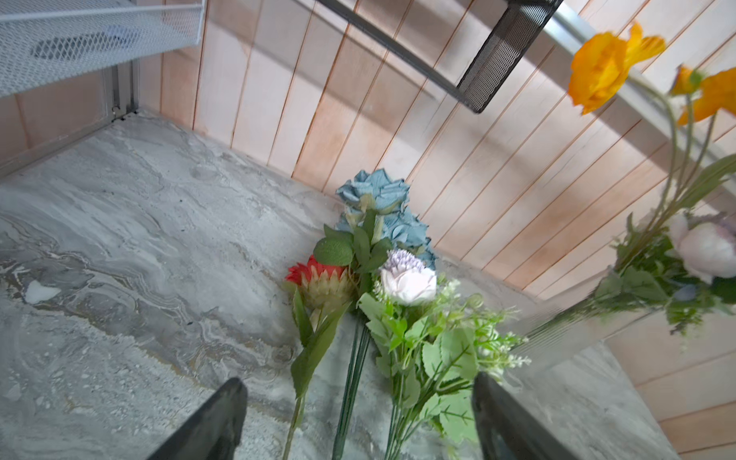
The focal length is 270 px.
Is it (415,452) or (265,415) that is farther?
(415,452)

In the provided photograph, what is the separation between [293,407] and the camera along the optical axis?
25.6 centimetres

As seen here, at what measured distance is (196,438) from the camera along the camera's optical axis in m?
0.065

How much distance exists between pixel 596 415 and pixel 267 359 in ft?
1.916

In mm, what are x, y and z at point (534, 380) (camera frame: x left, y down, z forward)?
(-282, 239, 466)

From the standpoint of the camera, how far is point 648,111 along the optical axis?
42.2 centimetres

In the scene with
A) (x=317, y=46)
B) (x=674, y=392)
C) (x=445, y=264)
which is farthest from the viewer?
(x=674, y=392)

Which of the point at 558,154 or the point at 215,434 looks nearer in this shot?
the point at 215,434

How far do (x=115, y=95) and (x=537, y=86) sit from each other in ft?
2.185

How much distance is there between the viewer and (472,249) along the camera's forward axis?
0.638 metres

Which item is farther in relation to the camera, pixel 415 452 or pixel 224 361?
pixel 415 452

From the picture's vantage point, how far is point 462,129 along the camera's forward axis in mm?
484

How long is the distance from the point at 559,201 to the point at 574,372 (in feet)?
1.045

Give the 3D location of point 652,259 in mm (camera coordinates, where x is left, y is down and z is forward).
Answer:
(-333, 32, 329)

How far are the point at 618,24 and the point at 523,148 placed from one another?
182mm

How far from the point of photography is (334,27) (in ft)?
1.305

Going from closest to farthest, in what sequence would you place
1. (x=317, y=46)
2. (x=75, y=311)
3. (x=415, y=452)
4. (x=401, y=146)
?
(x=75, y=311), (x=415, y=452), (x=317, y=46), (x=401, y=146)

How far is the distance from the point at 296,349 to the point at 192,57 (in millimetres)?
440

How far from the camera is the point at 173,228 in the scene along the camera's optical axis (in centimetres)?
31.4

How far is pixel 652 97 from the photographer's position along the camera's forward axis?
41.6cm

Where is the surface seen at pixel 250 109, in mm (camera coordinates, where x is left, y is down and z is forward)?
(203, -193, 458)

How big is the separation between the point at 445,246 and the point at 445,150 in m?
0.217

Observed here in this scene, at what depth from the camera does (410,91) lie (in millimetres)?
449
